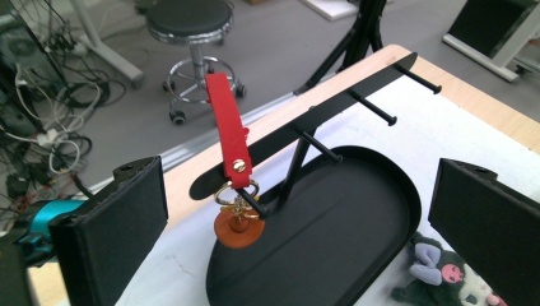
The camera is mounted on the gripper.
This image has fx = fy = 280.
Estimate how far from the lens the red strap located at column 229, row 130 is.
Close to 18 cm.
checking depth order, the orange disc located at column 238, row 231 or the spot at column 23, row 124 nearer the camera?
The orange disc located at column 238, row 231 is nearer.
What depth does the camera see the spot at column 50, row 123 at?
122 cm or so.
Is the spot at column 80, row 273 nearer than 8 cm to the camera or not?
Yes.
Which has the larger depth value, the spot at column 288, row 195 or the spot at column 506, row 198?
The spot at column 288, row 195.
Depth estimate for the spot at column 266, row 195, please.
I'd say 35 cm.
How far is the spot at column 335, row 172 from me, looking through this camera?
I'd say 41 cm.
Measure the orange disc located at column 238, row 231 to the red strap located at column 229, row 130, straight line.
Straight line: 8 cm.
